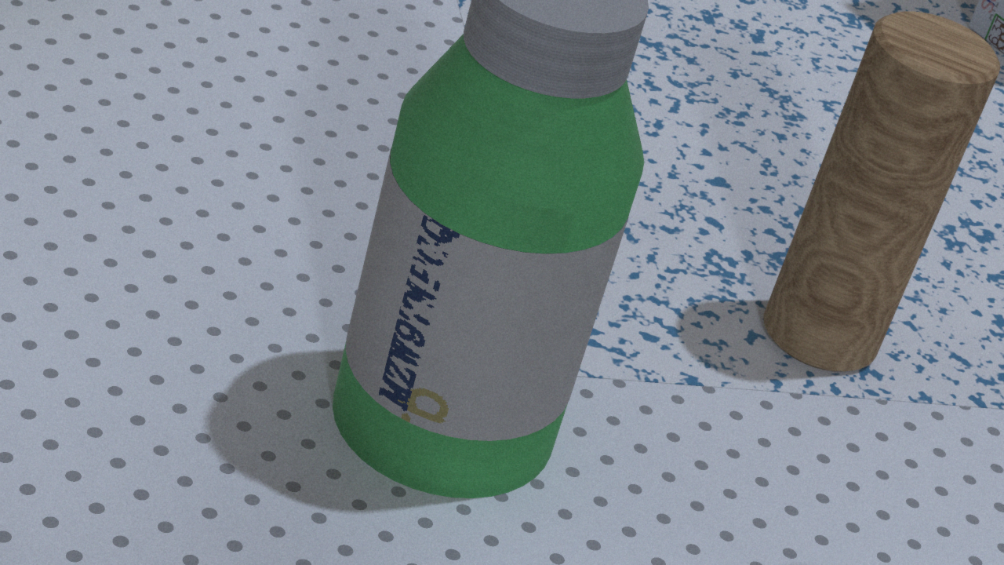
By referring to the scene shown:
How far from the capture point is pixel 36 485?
1.206ft

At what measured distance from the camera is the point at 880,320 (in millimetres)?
444

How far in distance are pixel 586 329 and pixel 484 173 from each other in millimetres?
45

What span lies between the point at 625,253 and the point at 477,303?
113 millimetres

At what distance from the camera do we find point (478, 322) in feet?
1.199

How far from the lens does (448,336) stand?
0.368 metres

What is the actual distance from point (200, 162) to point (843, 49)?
8.09 inches

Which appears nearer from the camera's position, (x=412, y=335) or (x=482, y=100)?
(x=482, y=100)

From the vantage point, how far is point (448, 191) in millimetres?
353

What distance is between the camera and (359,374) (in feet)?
1.269

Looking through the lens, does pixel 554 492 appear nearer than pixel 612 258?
No

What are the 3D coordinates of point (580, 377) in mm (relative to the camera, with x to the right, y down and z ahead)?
(17, 20, 430)

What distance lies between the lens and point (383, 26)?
52.9 centimetres

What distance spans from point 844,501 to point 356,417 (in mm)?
103

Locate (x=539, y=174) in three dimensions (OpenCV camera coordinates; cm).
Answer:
(0.6, -1.9, 34.9)

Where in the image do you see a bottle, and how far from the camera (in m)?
[492,246], 0.356 m

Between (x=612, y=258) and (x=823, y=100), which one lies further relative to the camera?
(x=823, y=100)

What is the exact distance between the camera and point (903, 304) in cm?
48.0
